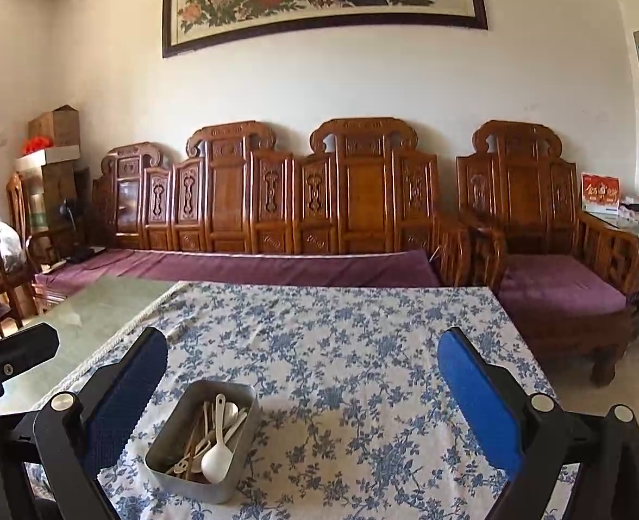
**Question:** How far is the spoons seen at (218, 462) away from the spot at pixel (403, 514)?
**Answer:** approx. 10.1 in

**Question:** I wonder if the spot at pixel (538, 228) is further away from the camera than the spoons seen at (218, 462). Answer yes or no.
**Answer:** yes

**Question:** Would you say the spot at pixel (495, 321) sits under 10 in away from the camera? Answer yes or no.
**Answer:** no

